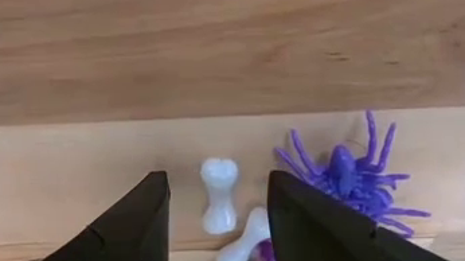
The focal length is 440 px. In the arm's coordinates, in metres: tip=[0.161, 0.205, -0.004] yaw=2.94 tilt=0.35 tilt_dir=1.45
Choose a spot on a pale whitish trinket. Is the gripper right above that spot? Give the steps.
Pale whitish trinket: pixel (218, 167)
Spot straight below the gripper: (223, 177)
Error right in the picture ≈ -0.002 m
Error up in the picture ≈ 0.004 m
Picture right, in the arm's axes = (cos(yaw), sin(yaw)) = (cos(2.94), sin(2.94)) = (-0.980, 0.200)
Picture up, in the arm's axes = (-sin(yaw), cos(yaw)) = (-0.200, -0.980)
Move = error right × picture right + error up × picture up = -0.002 × (-0.980, 0.200) + 0.004 × (-0.200, -0.980) = (0.001, -0.004) m
New position = tip + move = (0.161, 0.205) + (0.001, -0.004) = (0.162, 0.201) m
Distance to move = √(0.001² + (-0.004)²) = 0.004 m
Lined up (within 0.02 m)? 0.004 < 0.02, so yes
